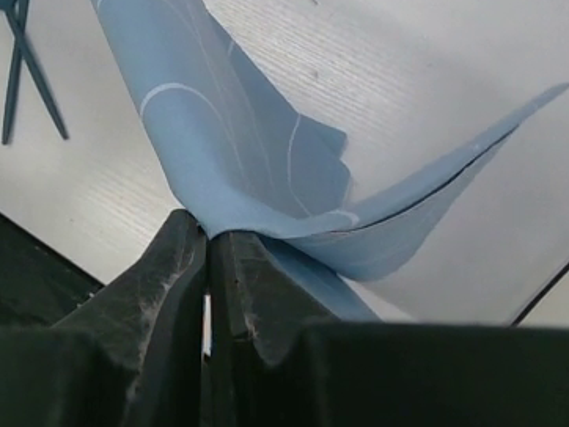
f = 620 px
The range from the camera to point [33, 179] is 53.3 cm.
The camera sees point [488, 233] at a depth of 51.2 cm.
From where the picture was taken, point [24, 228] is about 53.7 cm away.
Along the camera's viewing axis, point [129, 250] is 53.2 cm out.
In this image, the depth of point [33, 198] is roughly 53.4 cm.
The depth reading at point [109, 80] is 52.1 cm.
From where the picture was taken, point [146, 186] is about 52.7 cm away.
